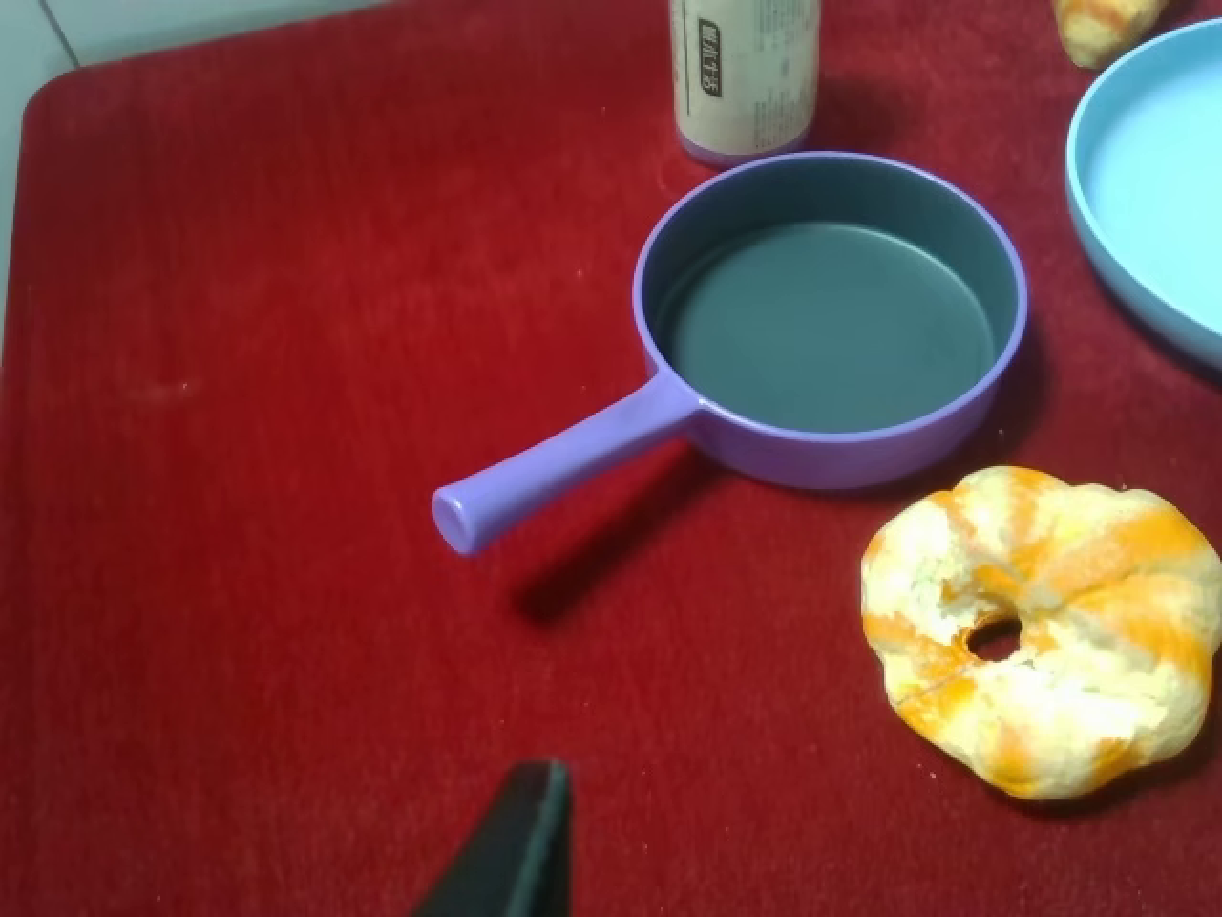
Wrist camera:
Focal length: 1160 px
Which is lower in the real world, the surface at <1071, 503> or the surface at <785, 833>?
surface at <785, 833>
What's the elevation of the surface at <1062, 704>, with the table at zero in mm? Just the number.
29
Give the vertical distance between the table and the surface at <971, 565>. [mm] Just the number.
29
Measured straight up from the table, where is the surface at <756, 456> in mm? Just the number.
20
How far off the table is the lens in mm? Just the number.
352
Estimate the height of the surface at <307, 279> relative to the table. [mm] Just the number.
0
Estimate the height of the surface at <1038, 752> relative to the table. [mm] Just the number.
25
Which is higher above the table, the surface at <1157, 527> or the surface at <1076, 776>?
surface at <1157, 527>
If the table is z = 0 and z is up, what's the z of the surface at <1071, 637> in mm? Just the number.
33
